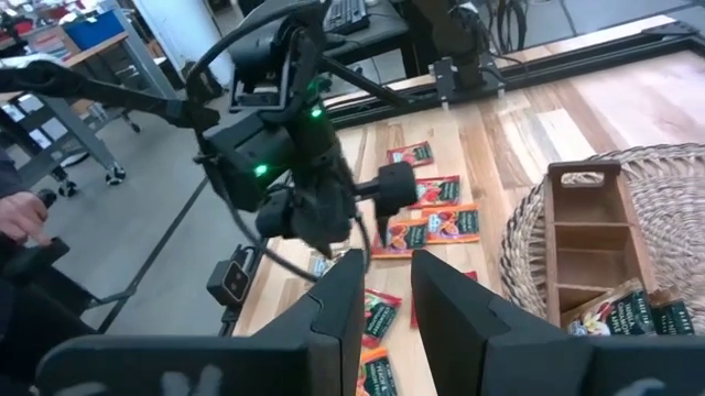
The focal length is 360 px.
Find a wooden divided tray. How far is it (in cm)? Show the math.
Pixel: (596, 248)
Edges: (547, 248), (636, 220)
Span in the image = sqrt((636 - 547)^2 + (248 - 220)^2) = 93 px
True span ≈ 8.6 cm
Depth = focal length * true span / span in the image = 360 * 8.6 / 93 = 33.3 cm
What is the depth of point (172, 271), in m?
2.02
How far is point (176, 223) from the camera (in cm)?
238.5
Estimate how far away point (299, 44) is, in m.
0.29
